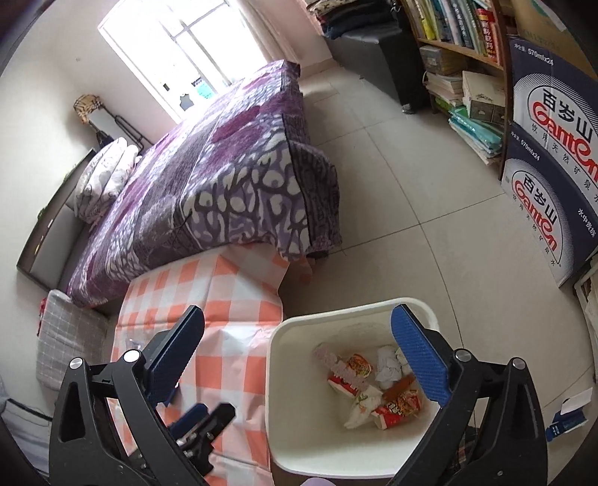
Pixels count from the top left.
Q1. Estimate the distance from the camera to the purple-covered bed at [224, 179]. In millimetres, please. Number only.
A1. 448

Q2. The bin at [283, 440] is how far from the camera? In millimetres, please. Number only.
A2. 231

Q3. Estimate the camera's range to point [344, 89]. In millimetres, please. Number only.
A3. 1300

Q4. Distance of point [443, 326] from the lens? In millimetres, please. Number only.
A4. 421

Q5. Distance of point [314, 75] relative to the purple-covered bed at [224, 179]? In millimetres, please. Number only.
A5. 2032

